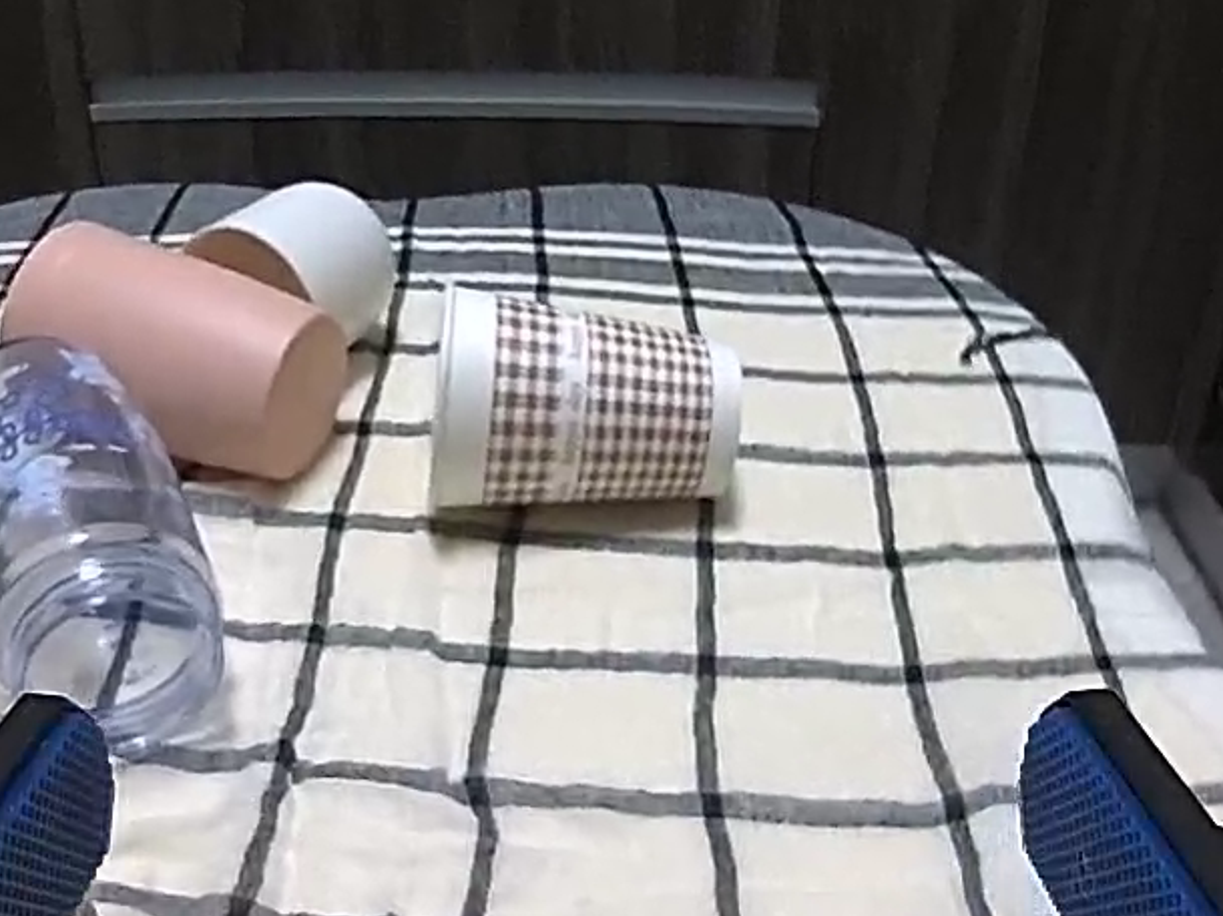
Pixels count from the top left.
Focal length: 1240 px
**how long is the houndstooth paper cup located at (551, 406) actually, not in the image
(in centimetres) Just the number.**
9.0

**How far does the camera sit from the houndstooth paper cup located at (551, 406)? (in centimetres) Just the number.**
35.9

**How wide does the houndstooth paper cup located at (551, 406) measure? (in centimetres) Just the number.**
5.5

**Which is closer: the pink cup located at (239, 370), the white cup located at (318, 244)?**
pink cup

